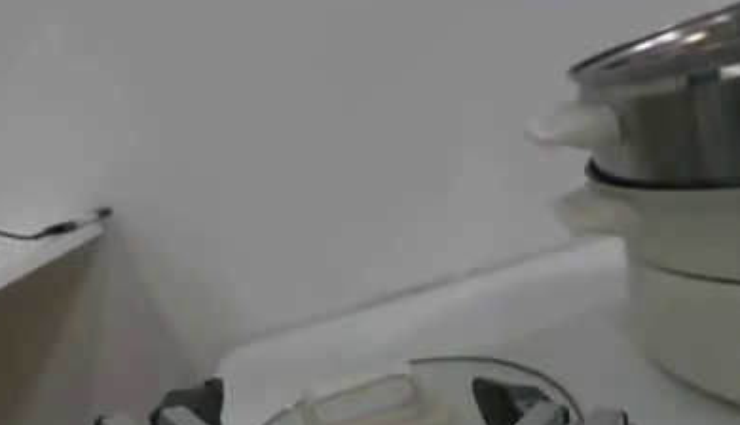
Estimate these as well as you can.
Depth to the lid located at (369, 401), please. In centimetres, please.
approximately 45cm

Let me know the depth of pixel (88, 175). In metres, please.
approximately 0.74m

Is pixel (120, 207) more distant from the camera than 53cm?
yes

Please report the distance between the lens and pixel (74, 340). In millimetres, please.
approximately 784mm

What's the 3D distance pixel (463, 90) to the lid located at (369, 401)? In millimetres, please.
approximately 402mm

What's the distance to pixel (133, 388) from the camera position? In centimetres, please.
approximately 80cm

